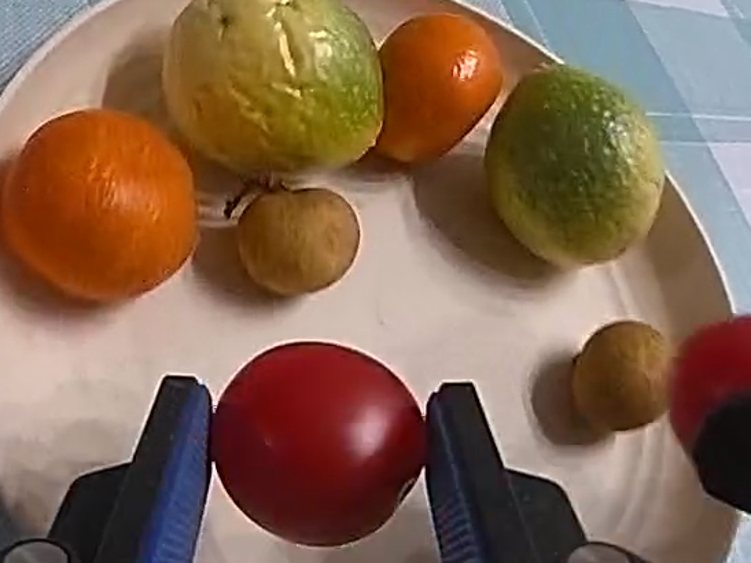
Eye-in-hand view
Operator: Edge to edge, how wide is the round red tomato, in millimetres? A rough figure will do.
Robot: roughly 33 millimetres
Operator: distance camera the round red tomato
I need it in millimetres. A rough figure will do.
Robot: roughly 121 millimetres
